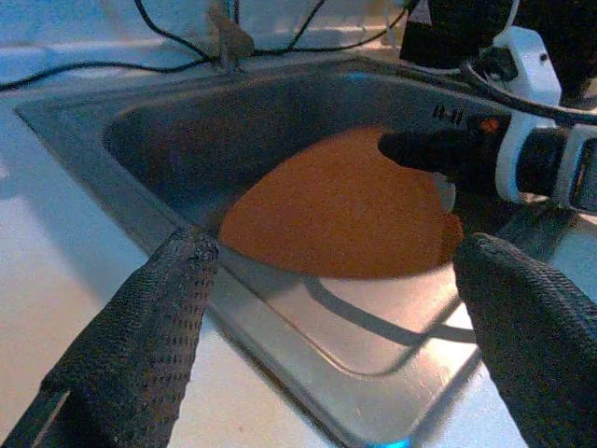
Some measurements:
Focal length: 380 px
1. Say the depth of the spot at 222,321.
about 170 mm
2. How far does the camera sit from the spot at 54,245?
about 207 mm
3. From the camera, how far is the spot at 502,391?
about 78 mm
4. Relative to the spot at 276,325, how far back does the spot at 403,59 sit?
about 474 mm
